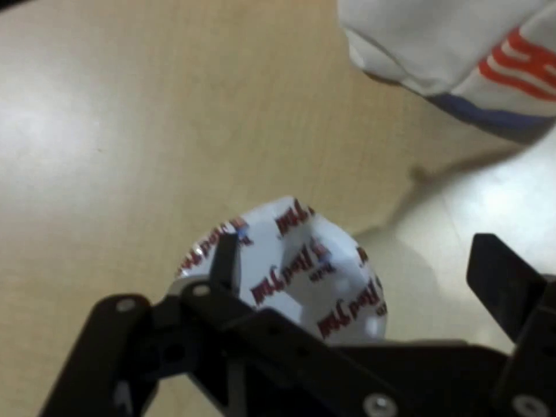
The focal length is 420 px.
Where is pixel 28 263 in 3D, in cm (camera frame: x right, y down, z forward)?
(-16.2, 3.6, 27.5)

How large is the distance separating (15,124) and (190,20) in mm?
131

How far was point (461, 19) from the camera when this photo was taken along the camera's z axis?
17.1cm

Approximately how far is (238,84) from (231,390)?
0.21 metres

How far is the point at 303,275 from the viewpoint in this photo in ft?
0.62

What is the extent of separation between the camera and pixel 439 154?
0.886ft

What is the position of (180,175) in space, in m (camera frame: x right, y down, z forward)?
(-0.062, -0.021, 0.273)

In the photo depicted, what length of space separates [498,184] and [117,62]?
25.5cm

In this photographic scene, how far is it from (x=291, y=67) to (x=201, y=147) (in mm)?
77

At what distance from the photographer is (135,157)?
273 mm

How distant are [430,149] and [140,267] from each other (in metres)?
0.20

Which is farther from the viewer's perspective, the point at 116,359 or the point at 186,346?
the point at 186,346

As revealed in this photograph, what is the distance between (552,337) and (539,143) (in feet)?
0.72

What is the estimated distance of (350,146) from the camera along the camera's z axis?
27.1 centimetres

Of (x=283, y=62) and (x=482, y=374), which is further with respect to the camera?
(x=283, y=62)

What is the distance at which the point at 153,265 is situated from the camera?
27.4 centimetres

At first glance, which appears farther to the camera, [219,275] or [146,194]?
[146,194]

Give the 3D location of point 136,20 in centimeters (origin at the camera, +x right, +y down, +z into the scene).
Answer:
(-9.0, -12.0, 27.1)

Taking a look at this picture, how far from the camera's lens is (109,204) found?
0.898 feet

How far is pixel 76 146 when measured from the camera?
0.27 m

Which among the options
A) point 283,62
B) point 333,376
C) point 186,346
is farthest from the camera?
point 283,62

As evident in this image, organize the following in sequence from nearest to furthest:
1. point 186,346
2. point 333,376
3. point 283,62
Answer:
1. point 333,376
2. point 186,346
3. point 283,62

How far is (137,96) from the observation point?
27.2 cm
